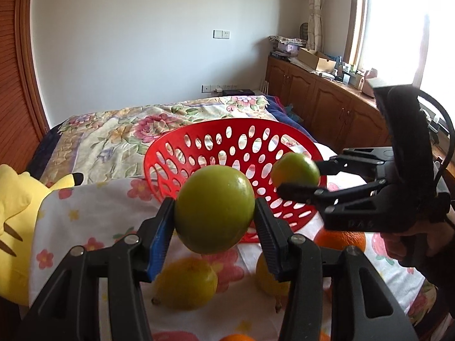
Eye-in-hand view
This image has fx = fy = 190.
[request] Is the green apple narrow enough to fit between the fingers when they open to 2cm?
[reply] No
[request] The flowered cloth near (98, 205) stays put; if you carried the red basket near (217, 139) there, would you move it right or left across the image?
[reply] Left
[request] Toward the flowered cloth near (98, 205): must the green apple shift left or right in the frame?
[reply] Left
